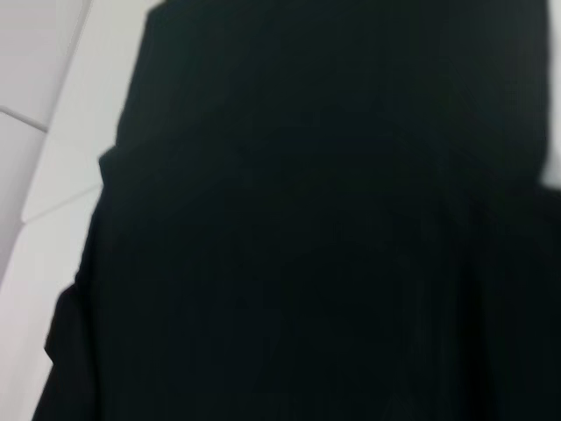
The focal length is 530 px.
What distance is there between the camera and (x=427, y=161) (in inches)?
12.57

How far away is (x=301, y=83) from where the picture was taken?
17.40 inches

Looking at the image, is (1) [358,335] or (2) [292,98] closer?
(1) [358,335]

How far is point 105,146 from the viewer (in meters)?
0.71

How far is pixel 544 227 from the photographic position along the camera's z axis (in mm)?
255

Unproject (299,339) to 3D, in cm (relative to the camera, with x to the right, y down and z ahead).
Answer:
(0.8, 8.1, 33.7)

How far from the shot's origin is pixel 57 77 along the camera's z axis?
97.2 cm

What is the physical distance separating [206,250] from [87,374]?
6.97 inches

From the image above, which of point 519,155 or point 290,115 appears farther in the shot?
point 290,115

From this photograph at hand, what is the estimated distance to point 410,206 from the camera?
1.033 feet

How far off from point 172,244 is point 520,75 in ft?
1.05

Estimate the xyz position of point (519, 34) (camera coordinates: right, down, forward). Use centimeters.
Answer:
(13.4, -10.2, 30.8)

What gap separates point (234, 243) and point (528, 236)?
0.747 ft

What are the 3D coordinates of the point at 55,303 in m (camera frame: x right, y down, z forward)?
(-0.249, 0.099, 0.580)

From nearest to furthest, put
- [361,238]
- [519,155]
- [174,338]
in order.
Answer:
[519,155] → [361,238] → [174,338]

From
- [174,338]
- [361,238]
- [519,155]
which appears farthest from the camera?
[174,338]

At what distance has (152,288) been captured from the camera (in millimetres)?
484

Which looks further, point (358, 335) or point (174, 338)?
point (174, 338)

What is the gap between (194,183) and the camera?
0.50 meters

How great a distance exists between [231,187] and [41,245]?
1.347ft

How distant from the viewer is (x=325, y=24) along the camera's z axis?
0.45 meters

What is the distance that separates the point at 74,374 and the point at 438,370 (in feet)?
1.25

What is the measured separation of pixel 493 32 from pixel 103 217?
46.2 cm
